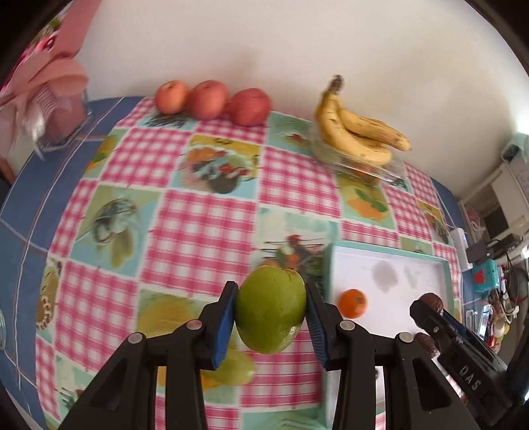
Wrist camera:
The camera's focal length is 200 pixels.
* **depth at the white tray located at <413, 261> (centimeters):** 28.4
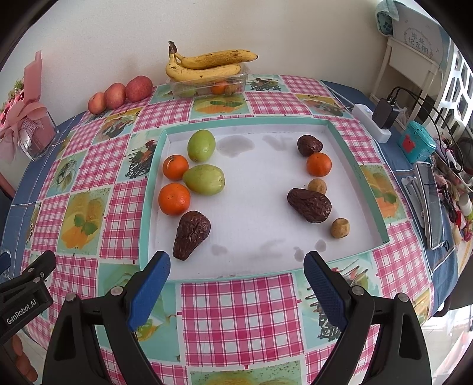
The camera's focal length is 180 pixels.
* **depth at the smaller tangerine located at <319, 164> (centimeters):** 22.2
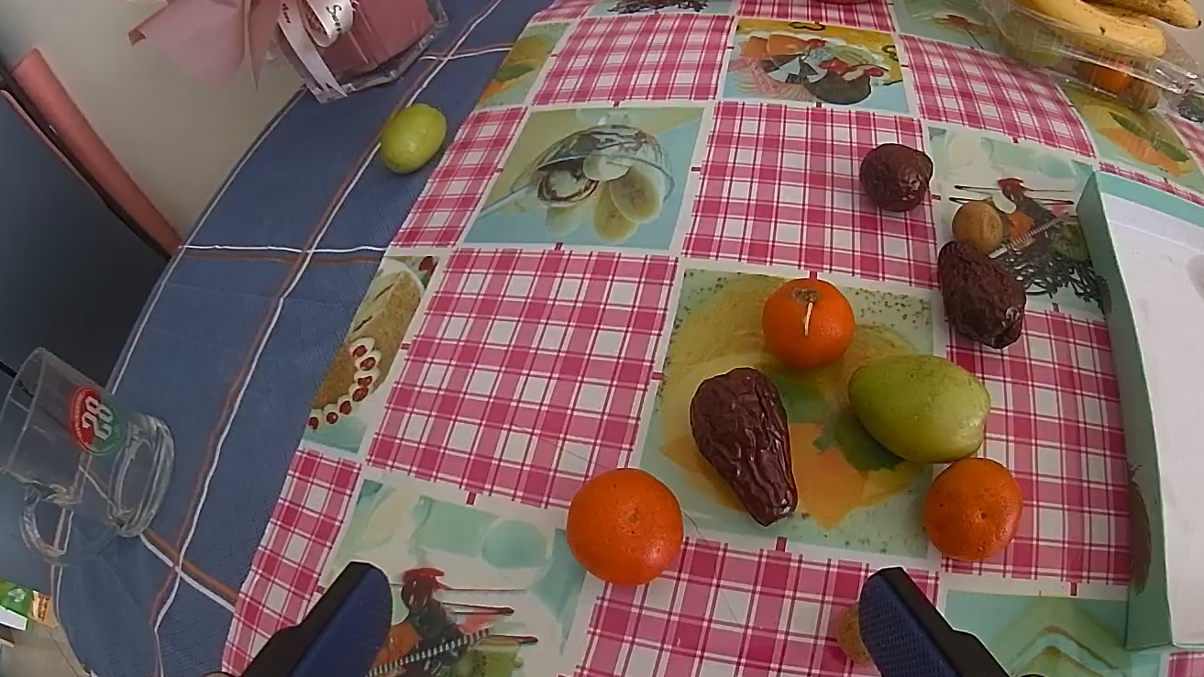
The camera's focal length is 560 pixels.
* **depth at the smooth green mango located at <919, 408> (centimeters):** 16.8
